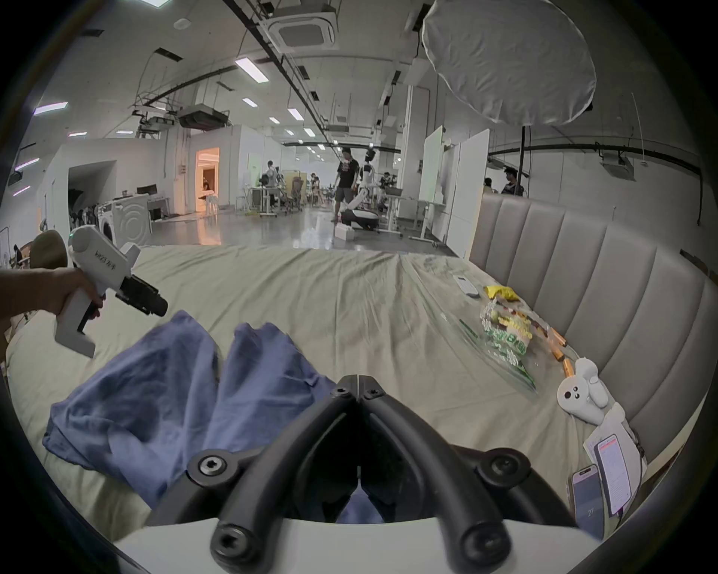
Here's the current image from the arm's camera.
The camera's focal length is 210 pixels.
**So how far away from us is the point at (452, 149) in this picture in meters?**
About 2.94m

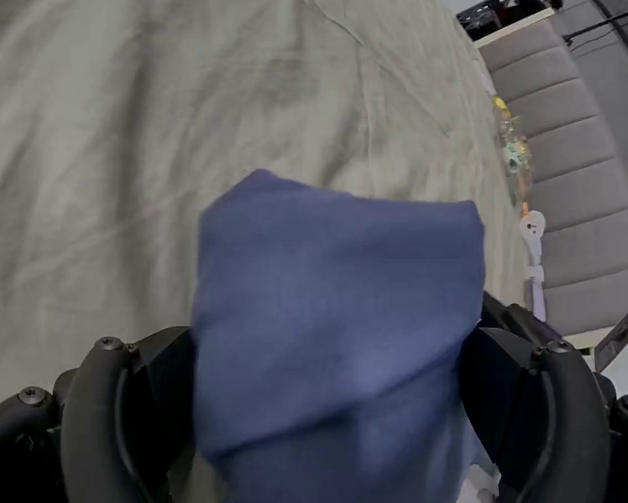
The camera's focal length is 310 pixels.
**So how far away from us is the point at (399, 186) in this picture in meters?**
About 0.21m

